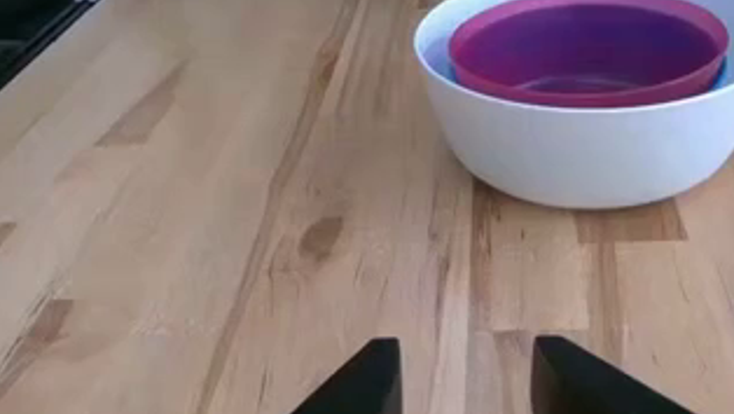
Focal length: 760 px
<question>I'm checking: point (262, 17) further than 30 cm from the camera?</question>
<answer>yes</answer>
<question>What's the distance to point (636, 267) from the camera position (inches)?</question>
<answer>Around 11.5 in.</answer>
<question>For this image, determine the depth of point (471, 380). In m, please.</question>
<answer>Looks like 0.259 m.</answer>
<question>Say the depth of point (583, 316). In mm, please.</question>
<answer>Roughly 276 mm.</answer>
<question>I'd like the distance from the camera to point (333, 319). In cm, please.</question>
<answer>29.3 cm, roughly.</answer>
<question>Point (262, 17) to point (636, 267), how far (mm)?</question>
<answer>Roughly 368 mm in a straight line.</answer>
